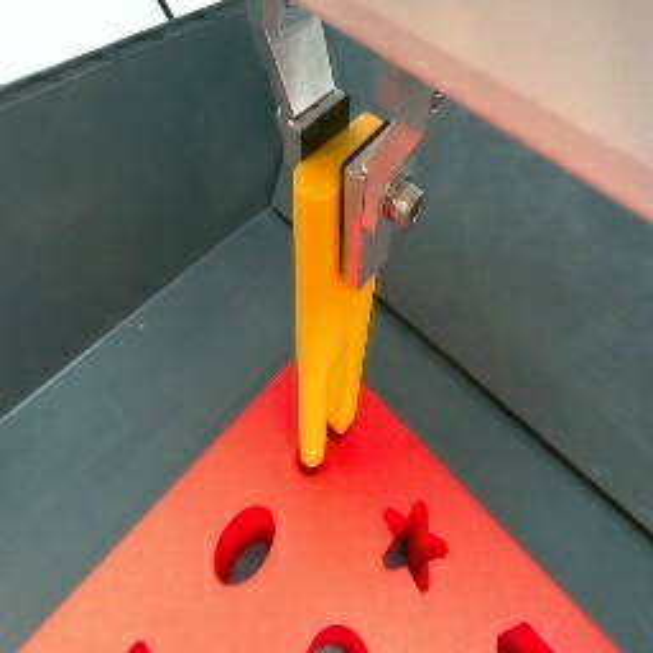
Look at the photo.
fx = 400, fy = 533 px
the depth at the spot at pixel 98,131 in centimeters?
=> ~28.9cm.
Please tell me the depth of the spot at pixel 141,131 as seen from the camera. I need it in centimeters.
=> ~31.2cm.
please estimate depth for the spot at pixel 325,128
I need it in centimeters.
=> ~13.0cm.
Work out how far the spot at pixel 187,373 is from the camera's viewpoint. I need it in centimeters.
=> ~32.8cm.
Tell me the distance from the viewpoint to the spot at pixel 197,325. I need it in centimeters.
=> ~35.3cm.
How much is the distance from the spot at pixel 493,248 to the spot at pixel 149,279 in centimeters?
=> ~29.9cm.
